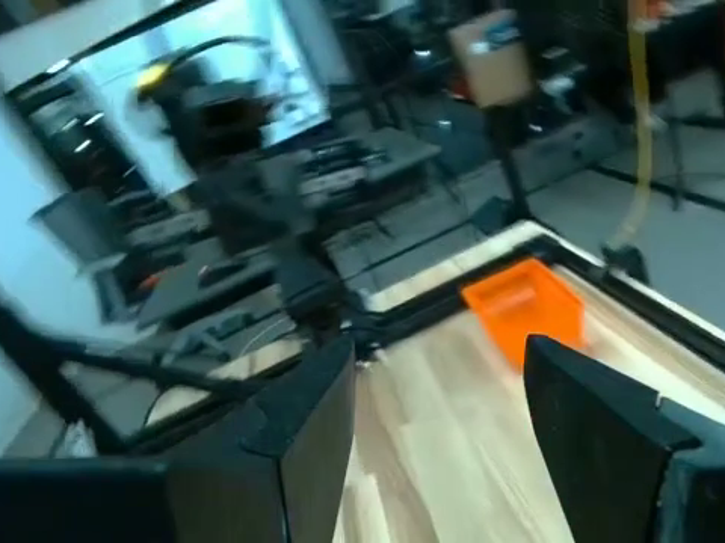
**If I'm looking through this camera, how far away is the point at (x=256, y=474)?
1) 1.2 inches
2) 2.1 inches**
2

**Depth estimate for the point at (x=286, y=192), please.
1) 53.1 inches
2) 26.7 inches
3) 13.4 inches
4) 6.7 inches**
3

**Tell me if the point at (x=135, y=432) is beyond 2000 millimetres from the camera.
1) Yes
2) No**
2

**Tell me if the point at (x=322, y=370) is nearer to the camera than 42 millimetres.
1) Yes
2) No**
2

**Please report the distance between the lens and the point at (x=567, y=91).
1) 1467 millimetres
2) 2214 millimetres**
2

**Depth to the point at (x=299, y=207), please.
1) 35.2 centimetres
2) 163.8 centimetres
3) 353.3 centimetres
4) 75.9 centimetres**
1

